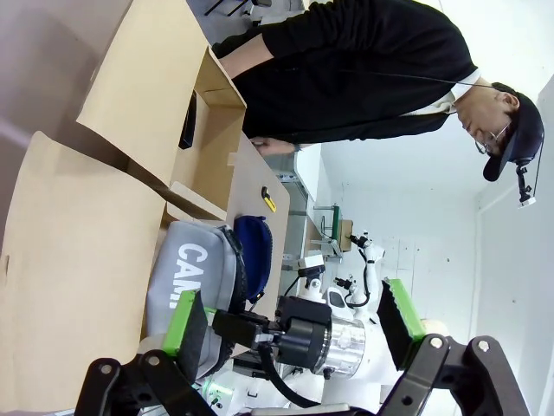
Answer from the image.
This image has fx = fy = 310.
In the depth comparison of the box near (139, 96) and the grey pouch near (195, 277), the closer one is the box.
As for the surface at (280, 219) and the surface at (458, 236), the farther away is the surface at (458, 236).
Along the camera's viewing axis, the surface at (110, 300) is 29.2 centimetres out.
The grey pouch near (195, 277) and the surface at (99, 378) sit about 31.9 centimetres from each other.
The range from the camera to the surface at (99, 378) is 7.6 centimetres.
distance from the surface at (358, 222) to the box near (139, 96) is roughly 400.4 centimetres
